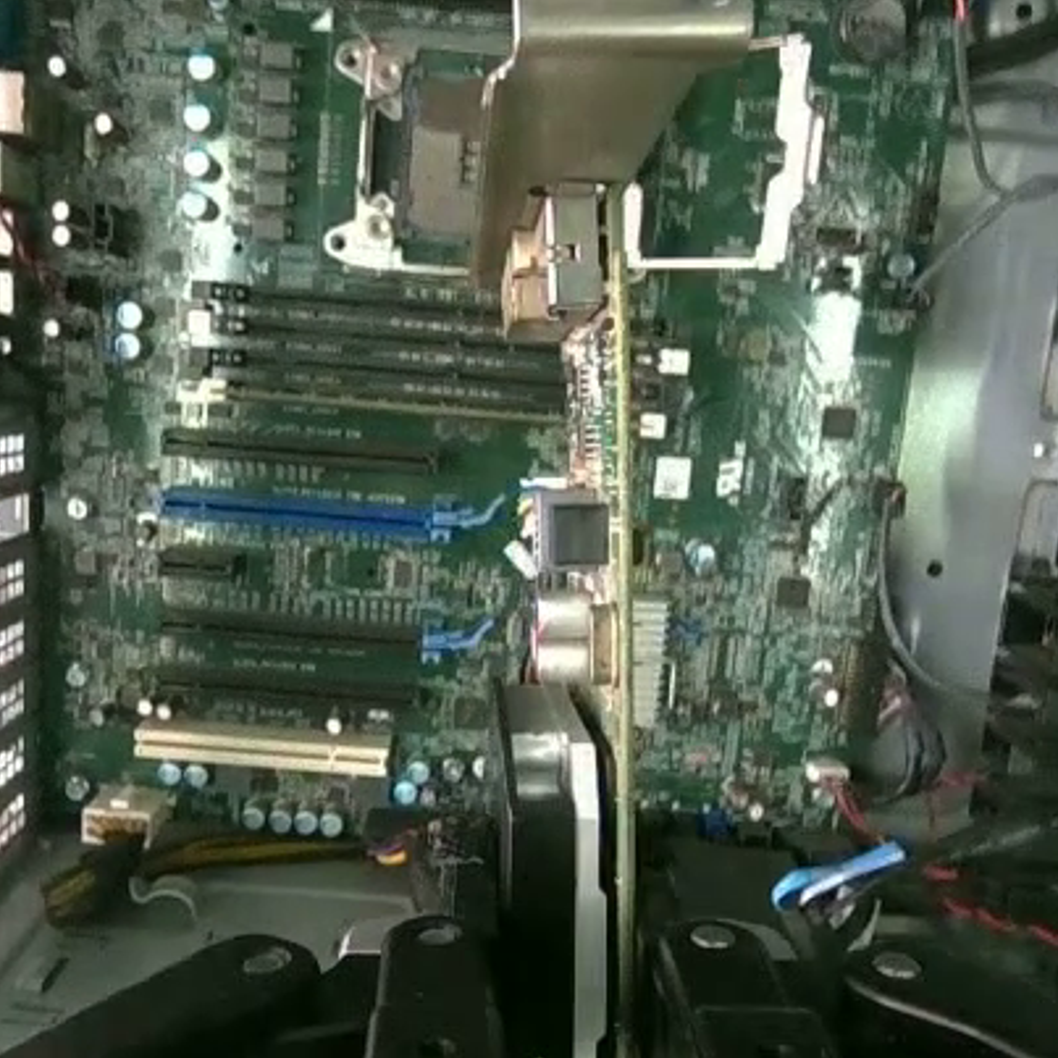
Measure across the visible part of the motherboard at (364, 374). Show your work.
Real size ≈ 28.3 cm
Edges: (48, 374), (907, 374)
Apparent size = 907 − 48 = 859 px
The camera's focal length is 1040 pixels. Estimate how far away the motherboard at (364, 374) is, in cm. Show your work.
Distance from the camera = focal length × real size / apparent size = 1040 × 28.3 / 859 = 34.3 cm
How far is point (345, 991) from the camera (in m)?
0.103
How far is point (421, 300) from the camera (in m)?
0.333
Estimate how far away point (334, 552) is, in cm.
35.0
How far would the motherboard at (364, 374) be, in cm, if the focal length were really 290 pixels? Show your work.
Distance from the camera = focal length × real size / apparent size = 290 × 28.3 / 859 = 9.6 cm
